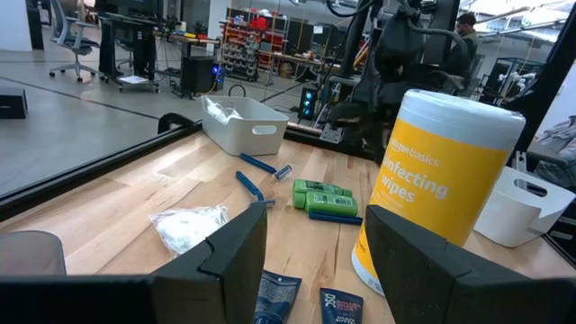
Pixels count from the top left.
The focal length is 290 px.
[request] What is the distance between the camera and the spot at (x=53, y=62)?
A) 1450 mm B) 3185 mm C) 660 mm D) 301 mm
[reply] B) 3185 mm
[request] From where the camera stands, is the spot at (x=54, y=112) or the spot at (x=404, y=275) closer?
A) the spot at (x=54, y=112) B) the spot at (x=404, y=275)
[reply] B) the spot at (x=404, y=275)
[request] How far back from the lens is the spot at (x=181, y=206)?
A) 156 mm B) 342 mm C) 231 mm D) 105 mm
[reply] B) 342 mm
[request] What's the camera's distance to the spot at (x=247, y=140)?
A) 519 mm B) 115 mm C) 244 mm
[reply] A) 519 mm
